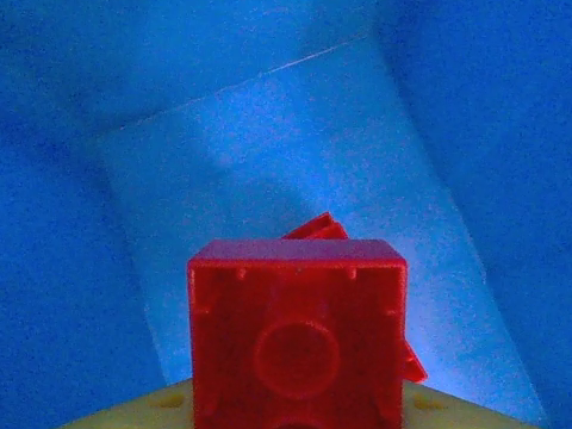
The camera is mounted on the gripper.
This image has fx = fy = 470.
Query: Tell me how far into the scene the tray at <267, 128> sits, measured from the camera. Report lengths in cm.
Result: Looks like 19.3 centimeters.
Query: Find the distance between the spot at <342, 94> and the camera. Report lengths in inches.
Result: The spot at <342, 94> sits about 7.6 inches away.
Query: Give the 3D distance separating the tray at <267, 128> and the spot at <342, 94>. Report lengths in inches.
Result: Close to 1.3 inches.
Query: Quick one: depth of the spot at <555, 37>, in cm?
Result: I'd estimate 9.4 centimeters.
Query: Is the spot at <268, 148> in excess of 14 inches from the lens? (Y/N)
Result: N
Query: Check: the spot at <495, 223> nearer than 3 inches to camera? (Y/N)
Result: N
